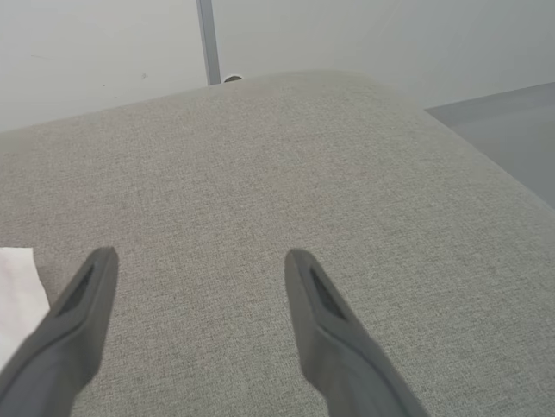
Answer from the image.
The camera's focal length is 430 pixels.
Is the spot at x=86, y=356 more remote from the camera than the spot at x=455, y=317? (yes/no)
No
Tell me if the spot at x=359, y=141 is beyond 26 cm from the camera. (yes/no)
Yes
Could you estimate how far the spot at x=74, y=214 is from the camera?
30.7 cm
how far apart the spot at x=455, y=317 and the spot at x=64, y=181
29.9 cm
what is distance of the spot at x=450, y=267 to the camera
28.7 cm
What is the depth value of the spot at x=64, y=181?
33.8 cm
